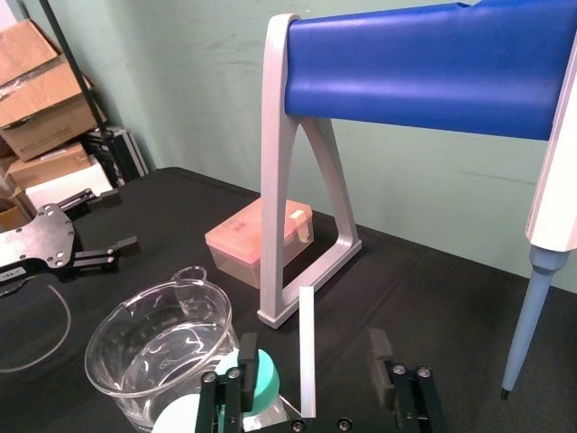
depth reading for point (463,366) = 30 cm
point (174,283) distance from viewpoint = 27 cm
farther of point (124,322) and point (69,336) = point (69,336)
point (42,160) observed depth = 143 cm
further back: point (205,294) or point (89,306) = point (89,306)
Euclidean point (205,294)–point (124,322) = 6 cm
